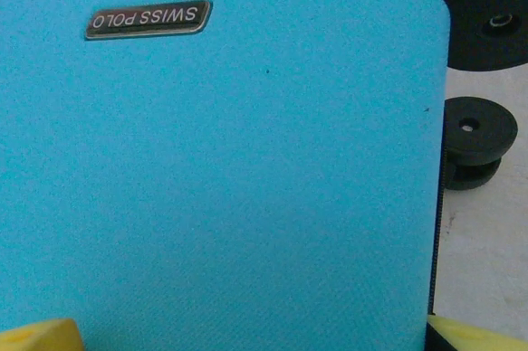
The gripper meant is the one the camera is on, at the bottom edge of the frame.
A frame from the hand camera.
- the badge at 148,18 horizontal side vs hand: Left.
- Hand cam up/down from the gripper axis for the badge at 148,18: Up.
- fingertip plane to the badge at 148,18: 72mm.
